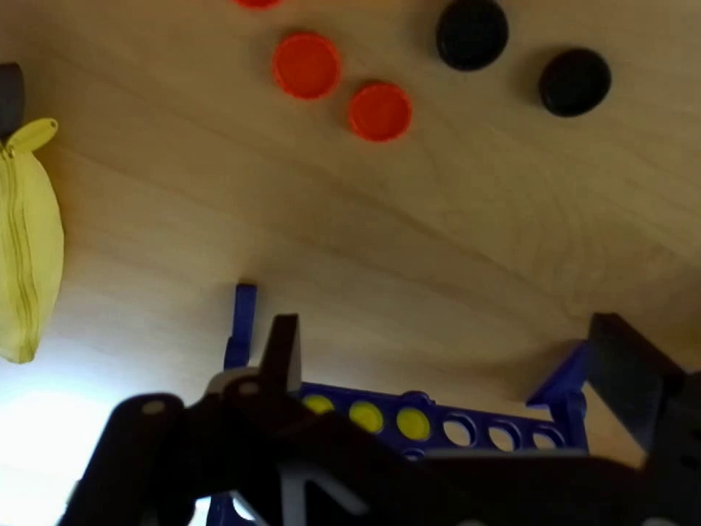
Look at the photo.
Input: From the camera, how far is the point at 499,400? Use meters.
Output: Close to 0.489 m.
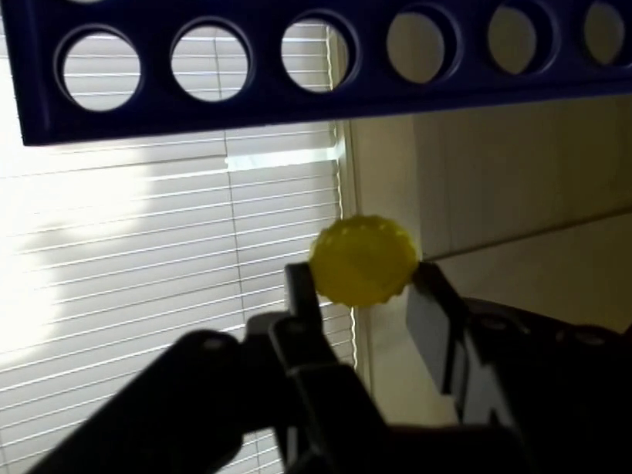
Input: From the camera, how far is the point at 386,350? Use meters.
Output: Close to 0.881 m.
